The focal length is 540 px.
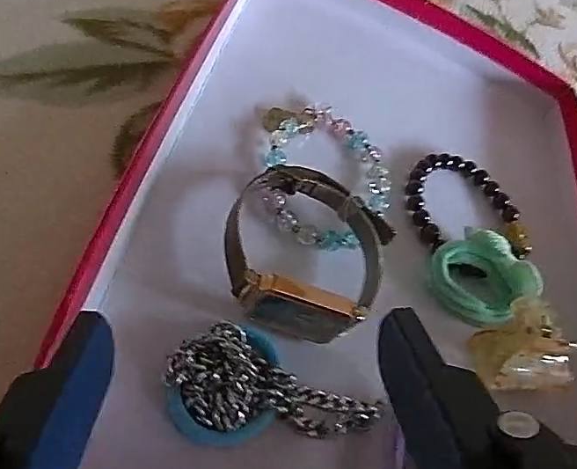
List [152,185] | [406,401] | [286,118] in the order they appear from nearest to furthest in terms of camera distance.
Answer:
[406,401]
[152,185]
[286,118]

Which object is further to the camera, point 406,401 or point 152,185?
point 152,185

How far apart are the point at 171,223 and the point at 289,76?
10.1 cm

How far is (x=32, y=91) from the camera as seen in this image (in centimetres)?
19.3

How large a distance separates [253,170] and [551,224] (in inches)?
6.33

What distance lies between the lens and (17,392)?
85 mm

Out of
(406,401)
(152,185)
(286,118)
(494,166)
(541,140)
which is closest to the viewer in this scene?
(406,401)

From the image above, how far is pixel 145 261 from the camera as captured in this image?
0.176m

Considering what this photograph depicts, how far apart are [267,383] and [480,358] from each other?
88 millimetres

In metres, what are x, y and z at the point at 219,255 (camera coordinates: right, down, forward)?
(-0.024, 0.007, 0.187)

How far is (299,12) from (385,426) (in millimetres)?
211

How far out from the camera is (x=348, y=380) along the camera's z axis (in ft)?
0.594

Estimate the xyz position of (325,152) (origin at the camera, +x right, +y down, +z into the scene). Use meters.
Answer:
(0.016, -0.035, 0.231)

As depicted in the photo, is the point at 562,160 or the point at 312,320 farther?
the point at 562,160

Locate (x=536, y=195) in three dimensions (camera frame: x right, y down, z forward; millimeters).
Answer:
(133, -18, 269)

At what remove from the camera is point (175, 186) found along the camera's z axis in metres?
0.195

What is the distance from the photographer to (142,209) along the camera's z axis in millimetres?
184

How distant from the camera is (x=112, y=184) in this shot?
18.5cm

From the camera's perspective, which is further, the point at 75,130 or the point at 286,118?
the point at 286,118

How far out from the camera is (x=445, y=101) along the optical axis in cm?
28.1

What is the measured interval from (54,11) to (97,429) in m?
0.188

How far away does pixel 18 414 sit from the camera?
7.9cm

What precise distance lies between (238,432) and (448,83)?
223mm
